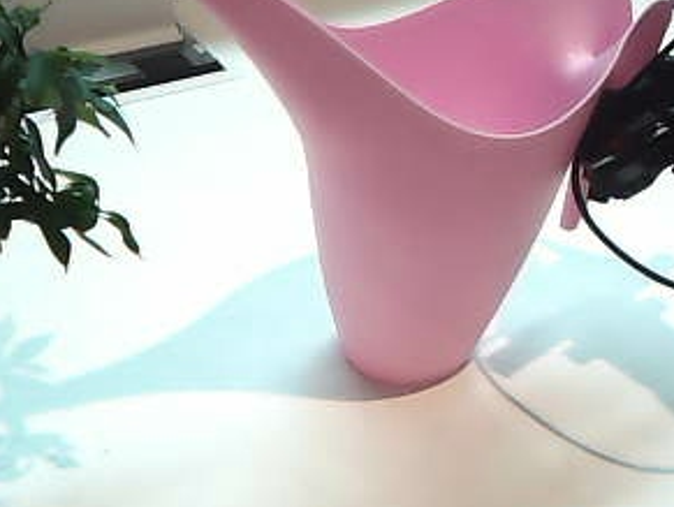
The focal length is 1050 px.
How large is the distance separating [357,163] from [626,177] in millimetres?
146

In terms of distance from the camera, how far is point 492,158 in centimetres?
49.1

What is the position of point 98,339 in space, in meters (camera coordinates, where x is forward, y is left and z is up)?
(0.631, 0.145, -0.052)

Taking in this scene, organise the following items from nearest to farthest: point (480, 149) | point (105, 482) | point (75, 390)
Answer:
point (480, 149) → point (105, 482) → point (75, 390)

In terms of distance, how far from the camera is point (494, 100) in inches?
23.20

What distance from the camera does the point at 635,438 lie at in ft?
1.99

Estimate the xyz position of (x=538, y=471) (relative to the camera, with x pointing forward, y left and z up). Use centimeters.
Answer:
(57.9, -11.2, -12.1)

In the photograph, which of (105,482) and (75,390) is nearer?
(105,482)

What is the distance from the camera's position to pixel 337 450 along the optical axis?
0.58m

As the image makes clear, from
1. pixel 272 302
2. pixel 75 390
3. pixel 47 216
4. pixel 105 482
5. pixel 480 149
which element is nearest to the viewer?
pixel 47 216

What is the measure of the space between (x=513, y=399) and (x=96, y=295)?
267 millimetres

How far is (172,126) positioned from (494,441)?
38.0cm

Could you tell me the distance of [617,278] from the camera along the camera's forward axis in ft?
2.37

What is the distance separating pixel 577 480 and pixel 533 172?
0.18 m

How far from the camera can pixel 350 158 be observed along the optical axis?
492mm

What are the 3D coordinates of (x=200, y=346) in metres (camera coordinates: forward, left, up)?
(0.634, 0.083, -0.056)

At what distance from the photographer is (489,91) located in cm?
58.9

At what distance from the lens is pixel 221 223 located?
2.408 ft

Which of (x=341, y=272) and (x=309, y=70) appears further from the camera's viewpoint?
(x=341, y=272)

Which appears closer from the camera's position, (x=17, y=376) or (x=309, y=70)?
(x=309, y=70)

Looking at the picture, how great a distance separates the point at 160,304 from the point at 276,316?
74mm

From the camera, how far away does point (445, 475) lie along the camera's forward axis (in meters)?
0.57

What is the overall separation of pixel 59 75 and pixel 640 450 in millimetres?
393
